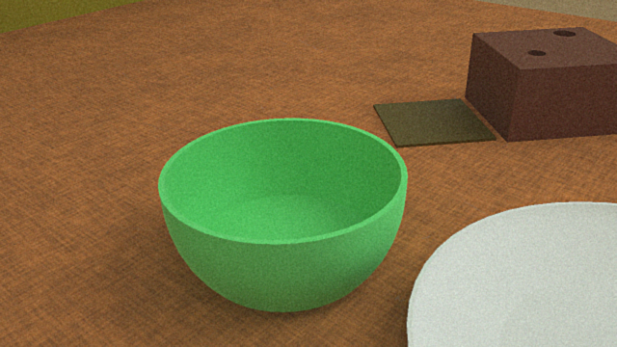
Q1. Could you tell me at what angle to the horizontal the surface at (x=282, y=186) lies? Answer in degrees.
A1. 62

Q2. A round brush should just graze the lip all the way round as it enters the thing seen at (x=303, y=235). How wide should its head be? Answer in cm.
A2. 12

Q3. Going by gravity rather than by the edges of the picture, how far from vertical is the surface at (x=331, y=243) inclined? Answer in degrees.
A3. 0

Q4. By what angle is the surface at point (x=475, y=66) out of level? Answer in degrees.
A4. 90

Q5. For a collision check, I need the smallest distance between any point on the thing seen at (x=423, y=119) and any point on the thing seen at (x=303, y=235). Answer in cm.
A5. 9

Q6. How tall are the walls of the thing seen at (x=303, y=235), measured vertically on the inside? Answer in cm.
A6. 5

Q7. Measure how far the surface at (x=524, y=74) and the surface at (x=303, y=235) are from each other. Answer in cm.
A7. 20

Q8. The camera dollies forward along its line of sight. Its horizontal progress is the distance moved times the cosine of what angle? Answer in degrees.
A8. 30

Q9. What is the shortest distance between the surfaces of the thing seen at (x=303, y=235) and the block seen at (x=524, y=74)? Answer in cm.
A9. 14

